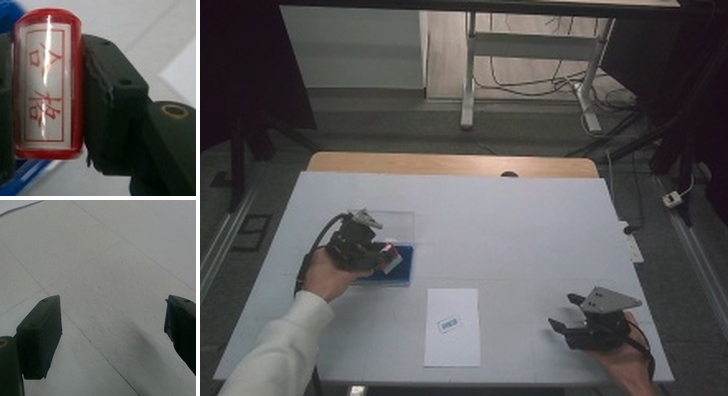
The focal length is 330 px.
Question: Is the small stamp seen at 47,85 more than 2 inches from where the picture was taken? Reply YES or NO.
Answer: YES.

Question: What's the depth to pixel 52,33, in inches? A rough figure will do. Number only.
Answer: 4

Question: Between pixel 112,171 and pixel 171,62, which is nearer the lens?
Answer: pixel 112,171

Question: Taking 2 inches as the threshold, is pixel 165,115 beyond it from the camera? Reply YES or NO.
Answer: YES.

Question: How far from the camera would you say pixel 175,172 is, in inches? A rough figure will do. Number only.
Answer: 3

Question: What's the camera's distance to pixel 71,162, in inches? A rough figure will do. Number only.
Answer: 7

